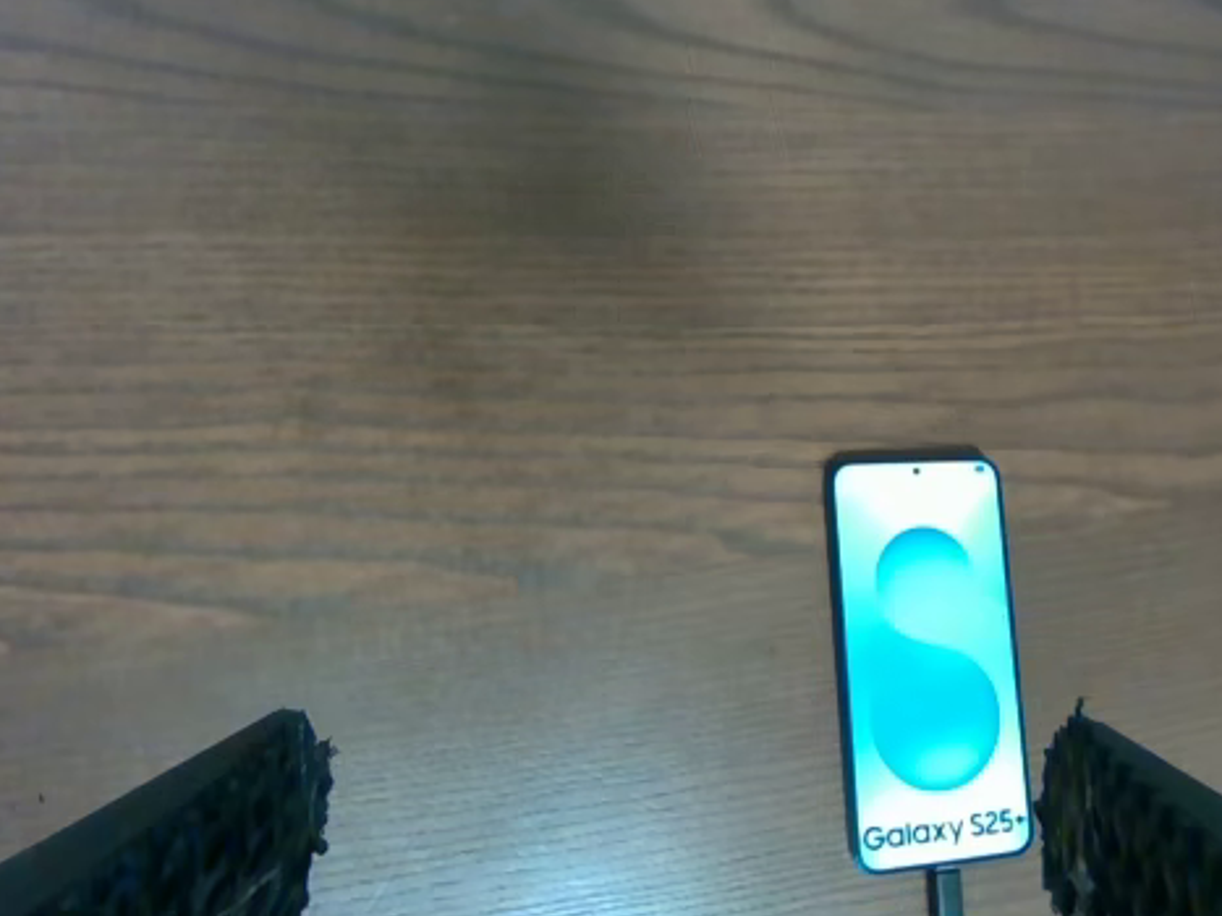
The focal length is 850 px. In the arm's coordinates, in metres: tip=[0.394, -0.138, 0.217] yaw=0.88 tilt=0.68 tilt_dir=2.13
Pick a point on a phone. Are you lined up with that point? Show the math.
Phone: pixel (914, 501)
Going straight down, the gripper lands at: (534, 664)
Gap right in the image ≈ 0.147 m
Gap up in the image ≈ 0.063 m
Image right, in the arm's axes = (cos(yaw), sin(yaw)) = (cos(0.88), sin(0.88)) = (0.637, 0.771)
Image up, in the arm's axes = (-sin(yaw), cos(yaw)) = (-0.771, 0.637)
Move = gap right × image right + gap up × image up = 0.147 × (0.637, 0.771) + 0.063 × (-0.771, 0.637) = (0.045, 0.153) m
Target = tip + move = (0.394, -0.138) + (0.045, 0.153) = (0.439, 0.015) m
Distance to move = √(0.045² + 0.153²) = 0.159 m
Lined up (within 0.02 m)? 0.159 ≥ 0.02, so no
